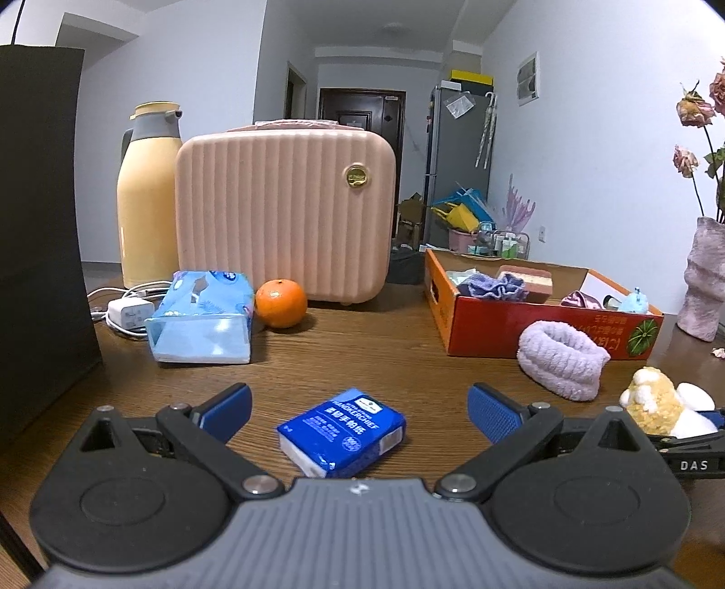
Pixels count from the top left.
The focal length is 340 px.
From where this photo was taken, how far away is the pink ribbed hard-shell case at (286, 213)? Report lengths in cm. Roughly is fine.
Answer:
41 centimetres.
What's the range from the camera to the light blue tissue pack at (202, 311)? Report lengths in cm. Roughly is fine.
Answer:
29 centimetres.
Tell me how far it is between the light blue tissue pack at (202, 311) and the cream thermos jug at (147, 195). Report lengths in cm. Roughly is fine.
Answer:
27 centimetres.
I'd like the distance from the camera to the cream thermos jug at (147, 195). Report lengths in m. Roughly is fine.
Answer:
0.42 metres.
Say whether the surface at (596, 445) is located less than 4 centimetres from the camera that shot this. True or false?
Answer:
False.
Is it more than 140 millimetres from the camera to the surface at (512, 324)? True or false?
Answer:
True.
